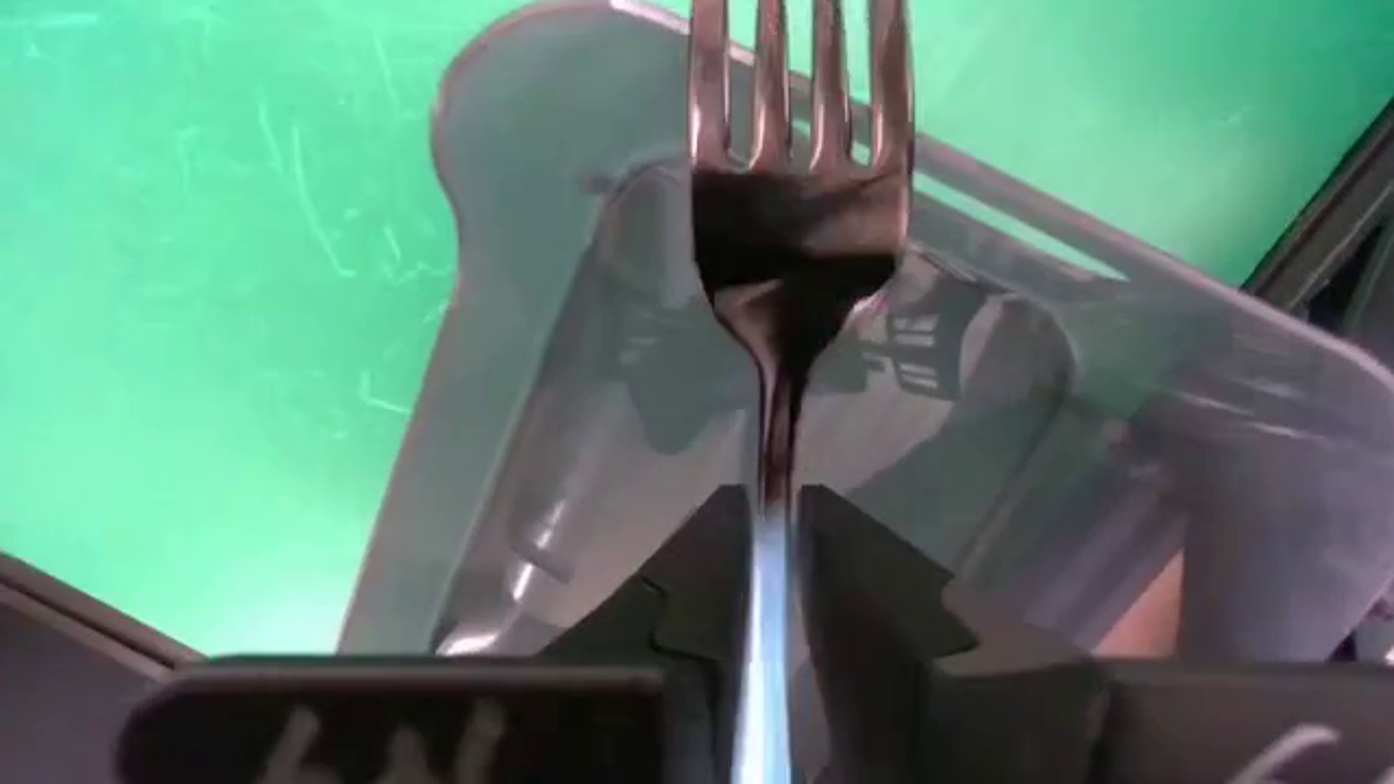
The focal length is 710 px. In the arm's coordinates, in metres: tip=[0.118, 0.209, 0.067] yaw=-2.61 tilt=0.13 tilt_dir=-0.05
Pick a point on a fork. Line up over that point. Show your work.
Fork: pixel (798, 214)
Going straight down, the gripper lands at: (779, 389)
Error right in the image ≈ 0.002 m
Error up in the image ≈ 0.045 m
Image right, in the arm's axes = (cos(yaw), sin(yaw)) = (cos(-2.61), sin(-2.61)) = (-0.862, -0.507)
Image up, in the arm's axes = (-sin(yaw), cos(yaw)) = (0.507, -0.862)
Move = error right * image right + error up * image up = 0.002 * (-0.862, -0.507) + 0.045 * (0.507, -0.862) = (0.021, -0.040) m
Goal = tip + move = (0.118, 0.209) + (0.021, -0.040) = (0.139, 0.169) m
Length of the move = sqrt(0.021^2 + (-0.040)^2) = 0.045 m
Already lined up (within 0.02 m)? 0.045 >= 0.02, so no
